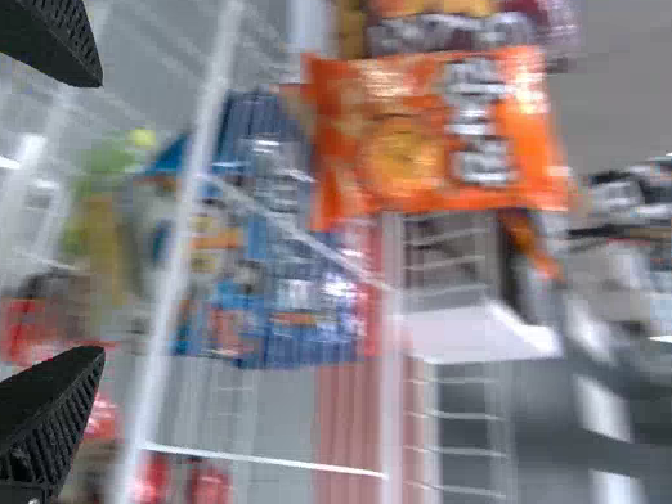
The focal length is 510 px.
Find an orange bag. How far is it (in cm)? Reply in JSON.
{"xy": [435, 130], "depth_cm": 42.8}
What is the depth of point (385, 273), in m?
0.508
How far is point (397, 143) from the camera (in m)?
0.424
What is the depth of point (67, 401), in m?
0.129
